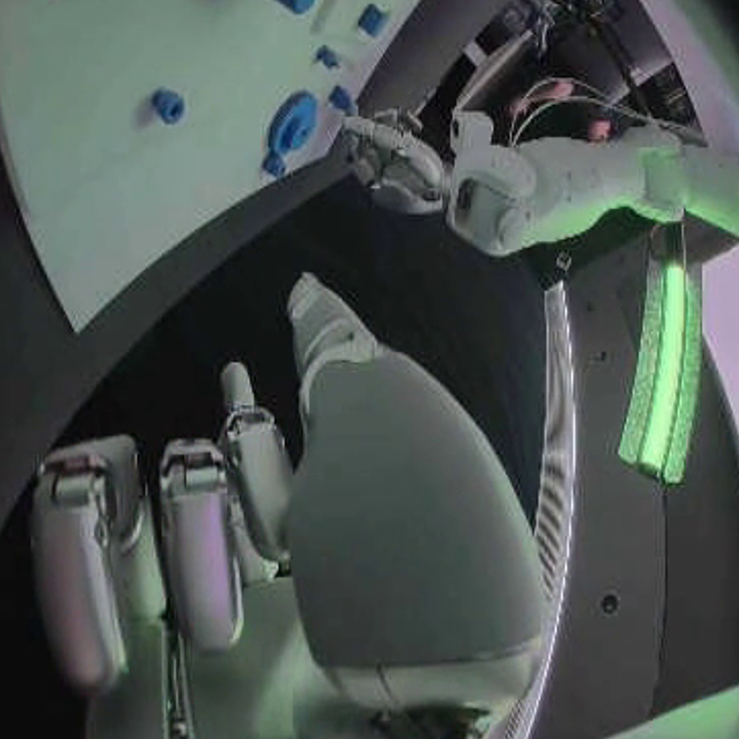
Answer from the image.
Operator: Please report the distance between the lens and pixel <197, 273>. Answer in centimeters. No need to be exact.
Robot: 30cm
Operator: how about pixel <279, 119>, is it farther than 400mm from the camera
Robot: no
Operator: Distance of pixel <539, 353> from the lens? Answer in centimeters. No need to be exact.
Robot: 200cm
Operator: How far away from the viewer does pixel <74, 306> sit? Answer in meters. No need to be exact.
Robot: 0.12m
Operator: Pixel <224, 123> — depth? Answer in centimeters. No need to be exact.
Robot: 16cm
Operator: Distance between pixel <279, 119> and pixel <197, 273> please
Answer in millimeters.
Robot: 182mm
